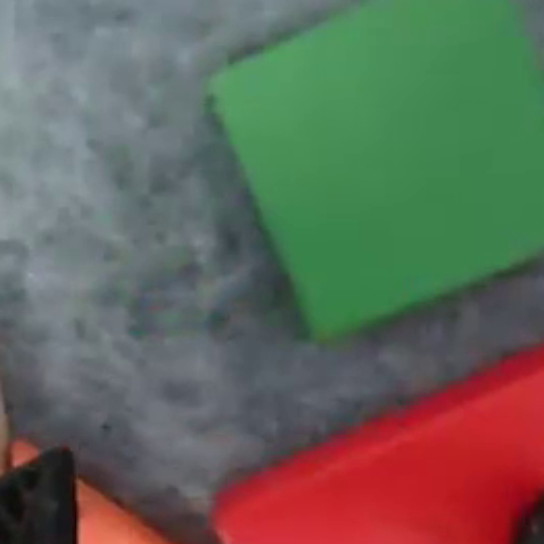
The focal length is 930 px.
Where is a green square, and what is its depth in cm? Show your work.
Position in the image: (398, 137)
Edges: (348, 12), (462, 285)
Size in the image = sqrt((462 - 348)^2 + (285 - 12)^2) = 296 px
Real size ≈ 3.4 cm
Depth = focal length * real size / size in the image = 930 * 3.4 / 296 = 10.7 cm
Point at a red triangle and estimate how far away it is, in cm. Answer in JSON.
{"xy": [369, 542], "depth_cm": 11.8}
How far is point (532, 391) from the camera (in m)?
0.11
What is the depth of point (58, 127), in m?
0.12
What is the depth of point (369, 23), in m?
0.10
